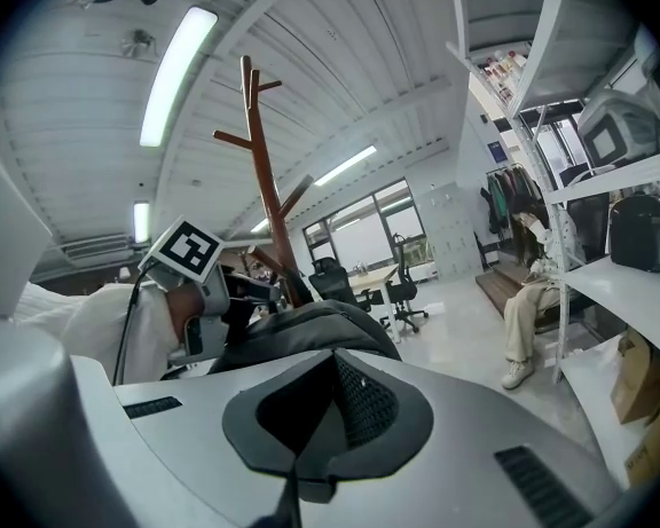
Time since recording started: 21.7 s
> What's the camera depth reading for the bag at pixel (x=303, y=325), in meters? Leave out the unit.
0.22
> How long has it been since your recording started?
21.7 seconds
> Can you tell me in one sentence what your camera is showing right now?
A fisheye view of a bright room with a brown wooden stand holding up bare branches, a person's arm with a marker-tagged device, office chairs by a window, and someone seated near metal shelves on the right.
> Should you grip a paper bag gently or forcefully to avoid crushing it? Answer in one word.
Gently
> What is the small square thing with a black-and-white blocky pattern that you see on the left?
It is a printed visual tracking marker.
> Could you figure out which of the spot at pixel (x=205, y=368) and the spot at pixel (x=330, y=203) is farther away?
spot at pixel (x=330, y=203)
